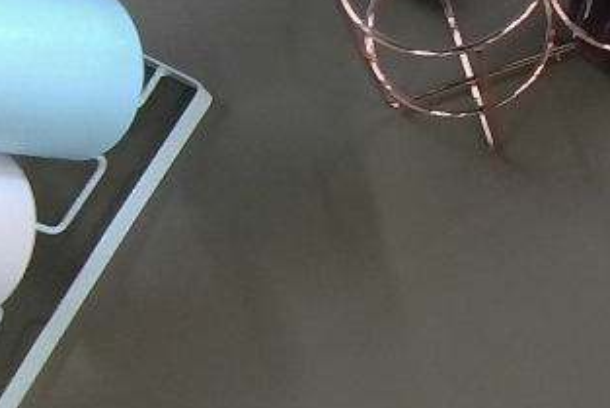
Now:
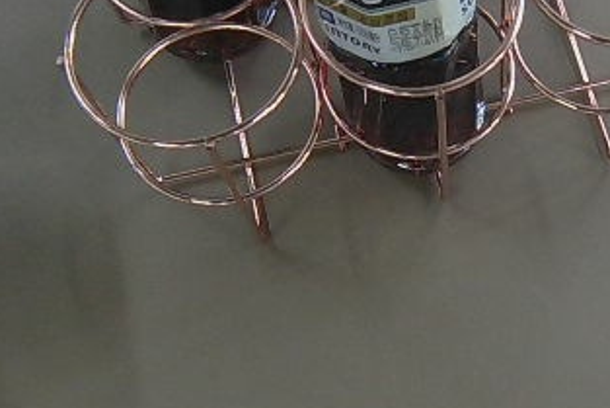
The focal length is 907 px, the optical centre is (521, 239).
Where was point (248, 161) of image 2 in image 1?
[474, 80]
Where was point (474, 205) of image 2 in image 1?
out of view
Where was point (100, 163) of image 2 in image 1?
[338, 96]
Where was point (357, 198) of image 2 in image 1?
[580, 105]
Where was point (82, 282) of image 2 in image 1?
[338, 206]
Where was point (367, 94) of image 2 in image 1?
out of view
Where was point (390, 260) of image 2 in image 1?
out of view
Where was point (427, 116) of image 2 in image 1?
out of view
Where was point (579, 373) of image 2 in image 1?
out of view
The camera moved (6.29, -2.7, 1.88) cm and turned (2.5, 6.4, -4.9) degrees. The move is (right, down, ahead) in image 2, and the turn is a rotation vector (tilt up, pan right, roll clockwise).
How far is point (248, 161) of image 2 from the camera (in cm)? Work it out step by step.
In image 1: (474, 80)
Lens distortion: small
Without the rotation = (474, 80) rotated by (-2.5, -6.4, 4.9) degrees = (384, 111)
Parallax in x = 384 - 248 = 136 px
Pixels from centre = 384 - 521 = -137 px
Depth = (focal length * move right - pixels from centre * move ahead) / parallax = (907 * 6.29 - (-137) * 1.88) / 136 = (5705.03 - (-257.56)) / 136 = 5962.59 / 136 = 43.8 cm
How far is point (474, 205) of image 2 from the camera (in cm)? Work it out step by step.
In image 1: out of view, so can't triangulate
Estimated depth ~ 44.5 cm
